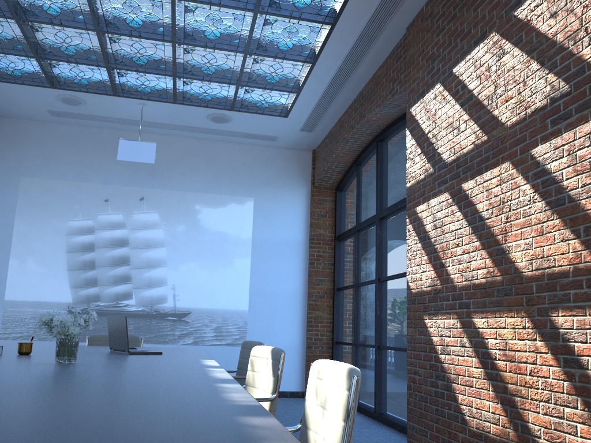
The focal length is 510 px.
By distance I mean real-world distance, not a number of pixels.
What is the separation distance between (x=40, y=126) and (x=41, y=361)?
5.91m

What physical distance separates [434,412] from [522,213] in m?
1.75

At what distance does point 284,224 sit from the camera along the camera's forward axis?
8.29 m

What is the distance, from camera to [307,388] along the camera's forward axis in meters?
2.08

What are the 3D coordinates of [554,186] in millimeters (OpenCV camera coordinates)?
(1437, -310, 2832)

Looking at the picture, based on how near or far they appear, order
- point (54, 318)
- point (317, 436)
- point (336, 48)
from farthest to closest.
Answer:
point (336, 48) → point (54, 318) → point (317, 436)

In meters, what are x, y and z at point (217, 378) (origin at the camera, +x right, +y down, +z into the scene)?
(-0.34, 0.60, 2.25)

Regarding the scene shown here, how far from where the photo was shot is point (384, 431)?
5.43 meters

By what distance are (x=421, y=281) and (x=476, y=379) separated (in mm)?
1077

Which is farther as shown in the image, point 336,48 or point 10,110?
point 10,110

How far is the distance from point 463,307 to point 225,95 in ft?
14.4

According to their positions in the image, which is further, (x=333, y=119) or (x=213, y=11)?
(x=333, y=119)

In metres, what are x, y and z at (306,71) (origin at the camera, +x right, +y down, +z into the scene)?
(0.13, -1.99, 5.99)

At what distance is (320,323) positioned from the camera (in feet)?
26.4

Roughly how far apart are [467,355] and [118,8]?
4.41 metres

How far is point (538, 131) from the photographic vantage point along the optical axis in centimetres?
300

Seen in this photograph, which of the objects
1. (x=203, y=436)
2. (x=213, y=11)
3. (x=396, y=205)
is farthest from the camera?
(x=396, y=205)

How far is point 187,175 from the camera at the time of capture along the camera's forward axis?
8.07 m

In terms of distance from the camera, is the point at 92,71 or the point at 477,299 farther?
the point at 92,71

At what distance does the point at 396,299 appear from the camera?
599 centimetres

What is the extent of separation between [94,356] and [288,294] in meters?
4.87

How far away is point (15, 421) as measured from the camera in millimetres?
1145

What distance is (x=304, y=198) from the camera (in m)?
8.44
